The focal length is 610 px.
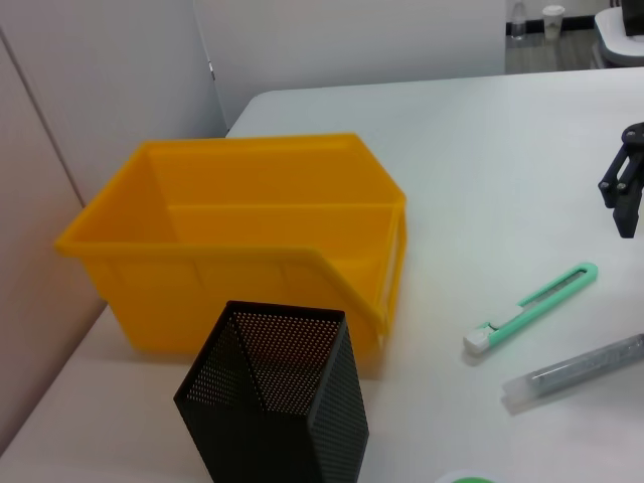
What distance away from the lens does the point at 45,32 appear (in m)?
0.490

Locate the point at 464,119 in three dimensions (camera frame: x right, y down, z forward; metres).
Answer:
(0.168, -0.141, 0.694)

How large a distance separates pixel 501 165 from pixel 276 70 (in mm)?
375

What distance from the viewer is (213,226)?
0.536m

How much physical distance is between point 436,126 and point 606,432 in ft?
1.338

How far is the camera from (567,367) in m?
0.395

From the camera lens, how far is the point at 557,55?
206.9 centimetres

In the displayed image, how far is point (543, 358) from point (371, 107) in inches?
16.91

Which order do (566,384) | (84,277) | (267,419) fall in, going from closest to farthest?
(267,419) → (566,384) → (84,277)

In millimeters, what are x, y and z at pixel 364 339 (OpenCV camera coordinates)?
(33, 63, 406)

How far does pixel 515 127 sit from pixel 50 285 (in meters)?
0.483

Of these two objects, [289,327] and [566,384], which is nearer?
[289,327]

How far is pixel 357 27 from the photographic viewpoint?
2.609 feet

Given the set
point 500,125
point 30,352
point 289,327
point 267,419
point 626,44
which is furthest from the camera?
point 626,44

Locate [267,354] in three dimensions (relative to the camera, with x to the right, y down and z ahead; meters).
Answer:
(-0.029, 0.067, 0.370)

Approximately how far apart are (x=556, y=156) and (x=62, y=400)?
0.492 meters

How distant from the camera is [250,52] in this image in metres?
0.838

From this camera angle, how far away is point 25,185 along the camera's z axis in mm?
464

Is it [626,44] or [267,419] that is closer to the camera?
[267,419]

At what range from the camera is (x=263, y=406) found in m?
0.404

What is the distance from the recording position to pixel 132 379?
0.467m

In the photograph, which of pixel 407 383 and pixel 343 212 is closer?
pixel 407 383

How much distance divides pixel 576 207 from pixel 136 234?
0.373 meters
